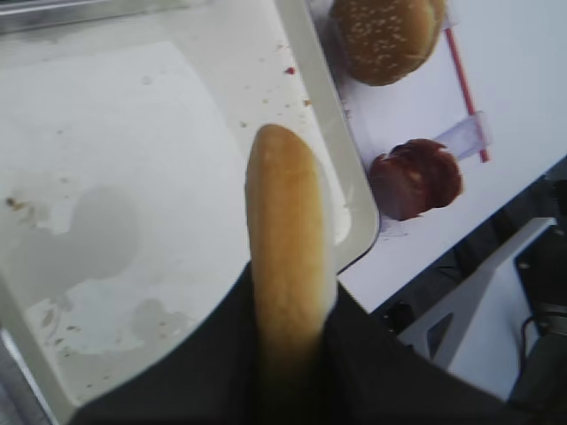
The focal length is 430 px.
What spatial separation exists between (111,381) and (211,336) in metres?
0.23

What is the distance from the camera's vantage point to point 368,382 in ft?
0.20

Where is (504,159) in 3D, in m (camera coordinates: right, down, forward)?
(0.244, -0.036, 0.485)

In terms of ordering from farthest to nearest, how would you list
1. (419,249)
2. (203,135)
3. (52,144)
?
(419,249)
(203,135)
(52,144)

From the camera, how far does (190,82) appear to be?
0.30 metres

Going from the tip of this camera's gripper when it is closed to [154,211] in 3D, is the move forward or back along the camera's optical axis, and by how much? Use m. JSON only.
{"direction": "forward", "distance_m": 0.163}

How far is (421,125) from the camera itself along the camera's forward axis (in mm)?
419

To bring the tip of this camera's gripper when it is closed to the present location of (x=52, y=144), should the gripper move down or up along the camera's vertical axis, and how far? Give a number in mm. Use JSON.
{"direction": "up", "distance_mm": 56}

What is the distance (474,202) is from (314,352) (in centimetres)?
42.2

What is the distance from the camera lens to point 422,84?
0.42m

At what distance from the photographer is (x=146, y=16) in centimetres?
28.5

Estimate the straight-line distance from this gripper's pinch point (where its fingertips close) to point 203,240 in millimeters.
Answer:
189

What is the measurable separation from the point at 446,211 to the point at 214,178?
24.9 cm

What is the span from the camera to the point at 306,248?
0.08 m

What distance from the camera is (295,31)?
33.4 cm

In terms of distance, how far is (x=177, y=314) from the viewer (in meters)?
0.29

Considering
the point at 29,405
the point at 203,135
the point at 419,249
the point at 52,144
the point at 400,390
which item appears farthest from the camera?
the point at 419,249

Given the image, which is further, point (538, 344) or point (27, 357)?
point (538, 344)

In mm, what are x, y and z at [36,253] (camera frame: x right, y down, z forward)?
(-141, 35, 249)

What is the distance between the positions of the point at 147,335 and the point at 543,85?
20.36 inches

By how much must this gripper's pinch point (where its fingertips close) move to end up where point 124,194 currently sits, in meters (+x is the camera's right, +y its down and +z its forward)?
(-0.102, -0.027, 0.154)

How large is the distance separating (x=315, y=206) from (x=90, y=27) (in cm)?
24.3

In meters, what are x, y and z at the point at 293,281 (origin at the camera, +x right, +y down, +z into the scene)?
(0.002, 0.017, 0.083)

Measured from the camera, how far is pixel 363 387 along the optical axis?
61mm

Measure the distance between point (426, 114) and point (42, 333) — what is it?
0.36 metres

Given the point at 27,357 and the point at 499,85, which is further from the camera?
the point at 499,85
